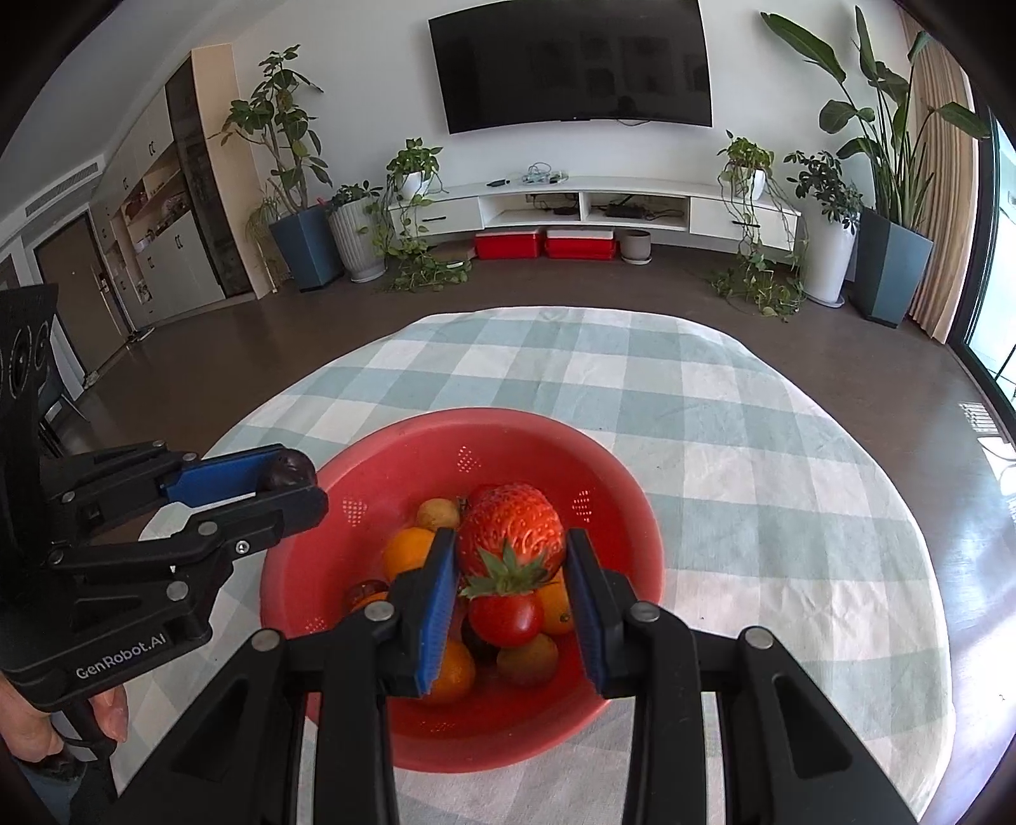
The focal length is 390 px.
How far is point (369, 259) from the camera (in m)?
1.991
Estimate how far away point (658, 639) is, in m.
0.068
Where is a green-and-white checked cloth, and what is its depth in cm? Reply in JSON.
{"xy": [785, 528], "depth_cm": 20.3}
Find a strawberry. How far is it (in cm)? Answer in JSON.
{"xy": [509, 545], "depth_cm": 10.3}
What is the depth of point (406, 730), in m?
0.117
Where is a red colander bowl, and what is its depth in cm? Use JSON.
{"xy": [446, 454], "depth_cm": 24.2}
